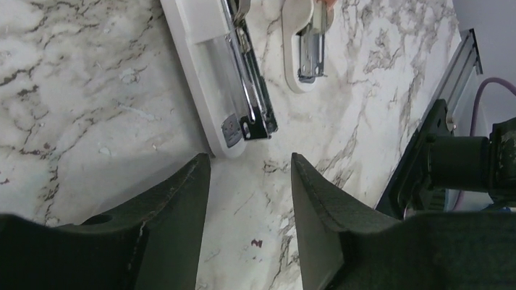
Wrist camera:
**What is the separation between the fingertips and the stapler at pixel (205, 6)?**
7.3 centimeters

